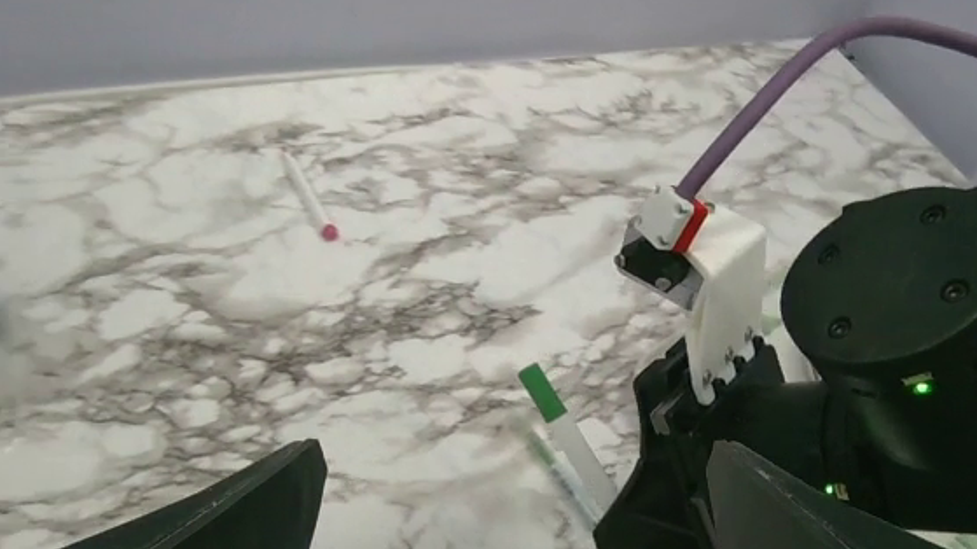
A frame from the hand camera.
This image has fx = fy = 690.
The Euclidean distance from the gripper fingertips to the green cap at (546, 401) is 19.8 cm.
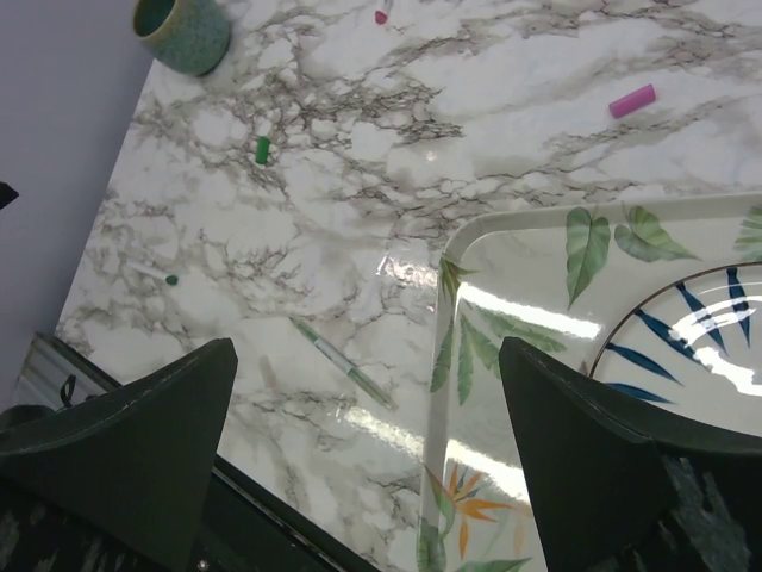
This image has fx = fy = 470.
The Euclidean distance from the gripper fingertips to the green pen at (363, 381) is 28.2 cm.
